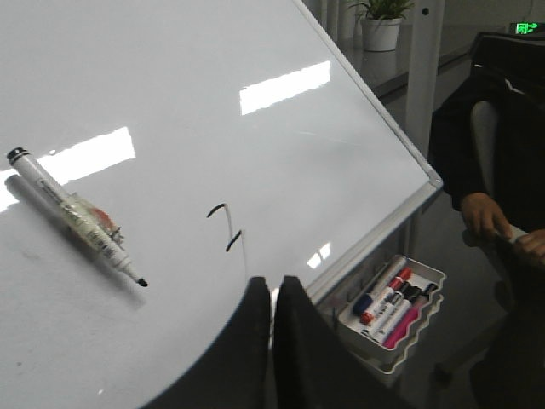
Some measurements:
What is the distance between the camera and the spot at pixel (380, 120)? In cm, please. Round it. 63 centimetres.
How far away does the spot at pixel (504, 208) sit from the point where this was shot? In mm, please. 1010 millimetres.
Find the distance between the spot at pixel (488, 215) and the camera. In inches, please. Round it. 37 inches.
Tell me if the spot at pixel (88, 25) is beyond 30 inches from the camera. No.
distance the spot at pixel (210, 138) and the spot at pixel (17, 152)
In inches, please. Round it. 7 inches.
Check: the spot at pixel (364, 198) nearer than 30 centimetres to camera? No.
